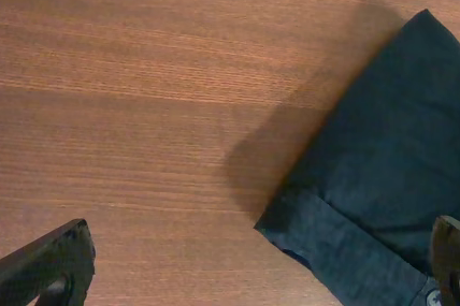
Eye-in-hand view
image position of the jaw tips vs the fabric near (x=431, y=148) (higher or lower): lower
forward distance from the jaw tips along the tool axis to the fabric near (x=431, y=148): 9.4 inches
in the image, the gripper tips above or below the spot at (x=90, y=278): above
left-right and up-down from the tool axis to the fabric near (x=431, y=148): right 6.8 inches and down 4.7 inches
